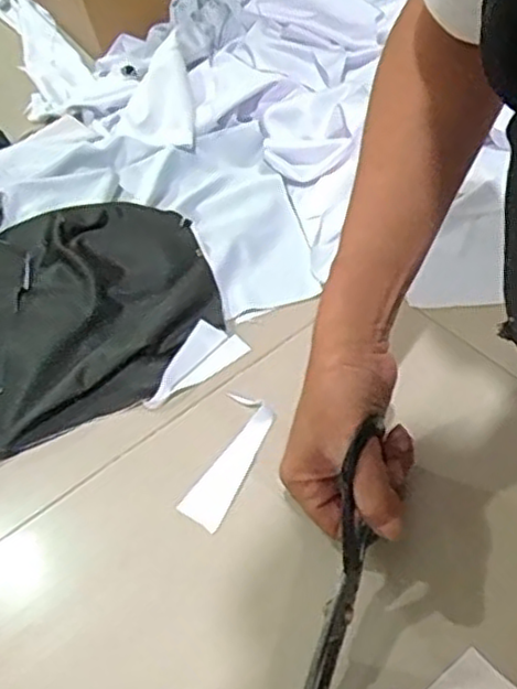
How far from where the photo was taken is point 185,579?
0.53 meters

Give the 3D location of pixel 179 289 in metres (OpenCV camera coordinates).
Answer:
(-0.068, -0.052, 0.688)

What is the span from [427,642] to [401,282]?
22.2 cm

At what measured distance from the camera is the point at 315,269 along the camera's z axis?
701 millimetres

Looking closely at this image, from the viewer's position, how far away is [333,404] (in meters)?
0.47

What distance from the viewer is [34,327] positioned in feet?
2.17

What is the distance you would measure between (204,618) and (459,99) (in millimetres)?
371

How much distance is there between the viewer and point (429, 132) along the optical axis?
1.524 ft

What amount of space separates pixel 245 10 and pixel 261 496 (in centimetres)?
62.2

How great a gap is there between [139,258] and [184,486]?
230 mm

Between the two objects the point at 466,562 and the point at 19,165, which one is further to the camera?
the point at 19,165

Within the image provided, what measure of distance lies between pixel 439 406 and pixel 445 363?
0.146ft

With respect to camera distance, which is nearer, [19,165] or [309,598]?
[309,598]

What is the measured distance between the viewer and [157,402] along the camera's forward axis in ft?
2.04

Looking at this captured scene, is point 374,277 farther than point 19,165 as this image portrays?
No

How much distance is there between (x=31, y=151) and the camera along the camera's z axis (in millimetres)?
801

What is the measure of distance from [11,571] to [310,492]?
216 mm

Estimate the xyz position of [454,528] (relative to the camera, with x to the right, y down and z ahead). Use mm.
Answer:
(134, 122, 509)

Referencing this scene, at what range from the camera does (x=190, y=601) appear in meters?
0.52

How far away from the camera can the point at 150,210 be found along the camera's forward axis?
74.4 centimetres

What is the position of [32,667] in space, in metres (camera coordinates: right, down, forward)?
(-0.138, 0.200, 0.512)
